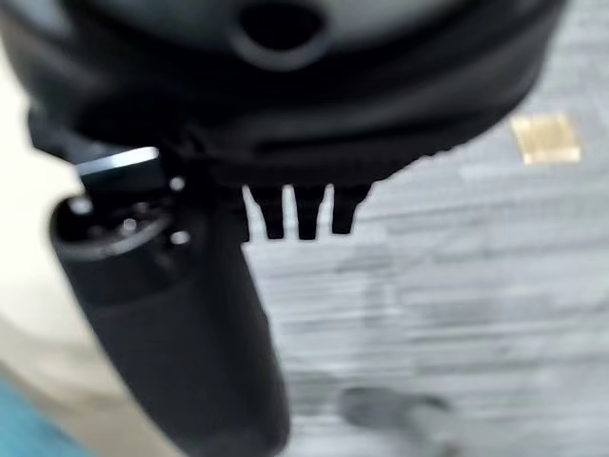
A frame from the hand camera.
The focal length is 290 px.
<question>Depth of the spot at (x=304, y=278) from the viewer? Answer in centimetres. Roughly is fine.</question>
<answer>63</answer>
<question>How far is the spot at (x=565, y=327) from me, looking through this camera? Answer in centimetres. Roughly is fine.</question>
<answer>51</answer>
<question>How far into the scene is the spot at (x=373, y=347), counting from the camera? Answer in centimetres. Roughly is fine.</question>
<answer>57</answer>
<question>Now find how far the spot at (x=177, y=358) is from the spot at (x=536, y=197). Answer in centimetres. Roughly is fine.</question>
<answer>73</answer>
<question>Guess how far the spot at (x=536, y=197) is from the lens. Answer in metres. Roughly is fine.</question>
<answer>0.59</answer>
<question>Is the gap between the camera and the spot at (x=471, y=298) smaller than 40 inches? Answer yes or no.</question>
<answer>Yes.</answer>
